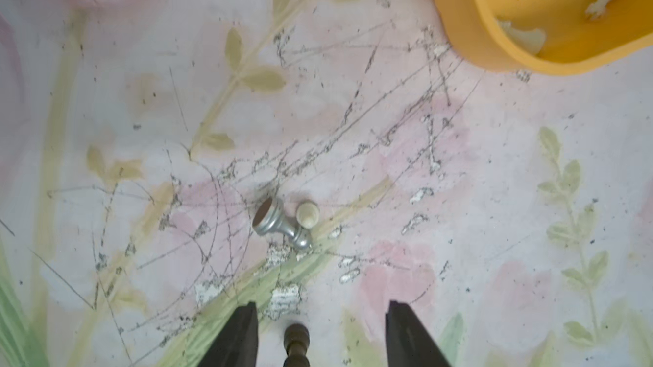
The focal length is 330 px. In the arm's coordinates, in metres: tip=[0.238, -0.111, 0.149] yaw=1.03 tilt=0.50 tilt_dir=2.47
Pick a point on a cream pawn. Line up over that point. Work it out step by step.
Cream pawn: pixel (306, 214)
Going straight down, the gripper lands at: (309, 222)
Error right in the image ~ -0.001 m
Error up in the image ~ 0.005 m
Image right, in the arm's axes = (cos(yaw), sin(yaw)) = (cos(1.03), sin(1.03)) = (0.515, 0.857)
Image up, in the arm's axes = (-sin(yaw), cos(yaw)) = (-0.857, 0.515)
Move = error right * image right + error up * image up = -0.001 * (0.515, 0.857) + 0.005 * (-0.857, 0.515) = (-0.005, 0.002) m
New position = tip + move = (0.238, -0.111) + (-0.005, 0.002) = (0.233, -0.109) m
Distance to move = sqrt((-0.005)**2 + 0.002**2) = 0.005 m
Already lined up (within 0.02 m)? 0.005 < 0.02, so yes
